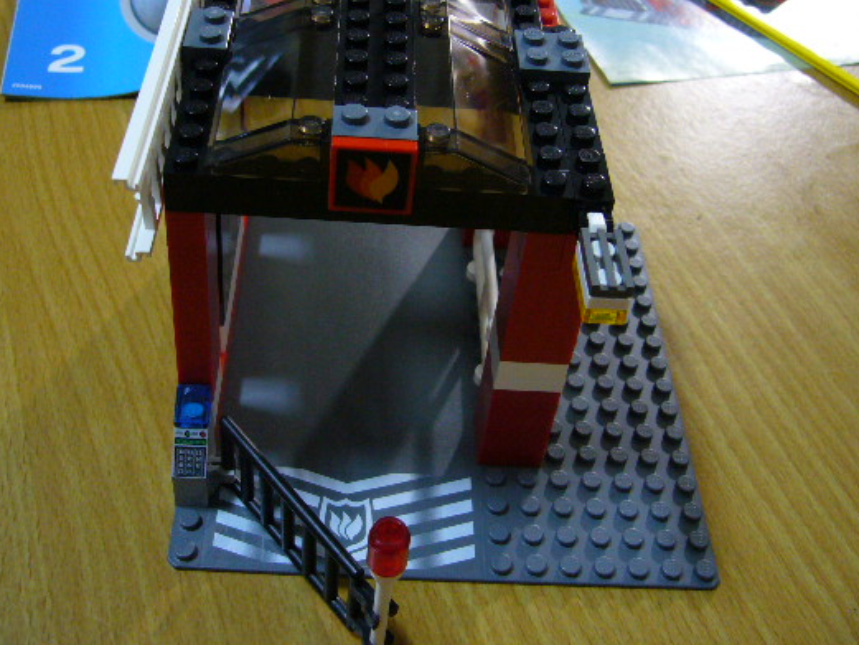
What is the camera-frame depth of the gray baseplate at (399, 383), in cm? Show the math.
Opposite edges: (169, 555), (719, 572)
Physical size parallel to the image plane ≈ 15.1 cm
Size in the image = √((719 - 169)² + (572 - 555)²) = 550 px
Focal length ≈ 1070 px
Distance from the camera = focal length × physical size / size in the image = 1070 × 15.1 / 550 = 29.4 cm
